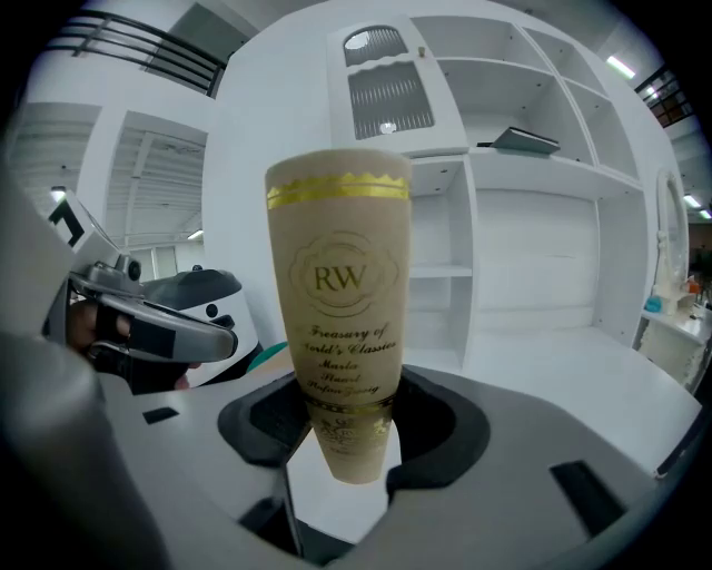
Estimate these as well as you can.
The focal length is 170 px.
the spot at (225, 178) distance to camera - 86.4 centimetres.
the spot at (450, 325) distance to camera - 50.9 centimetres.
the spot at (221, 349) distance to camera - 10.5 centimetres.
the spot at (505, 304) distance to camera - 48.4 centimetres.
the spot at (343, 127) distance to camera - 32.2 centimetres.
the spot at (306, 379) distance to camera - 6.2 centimetres.
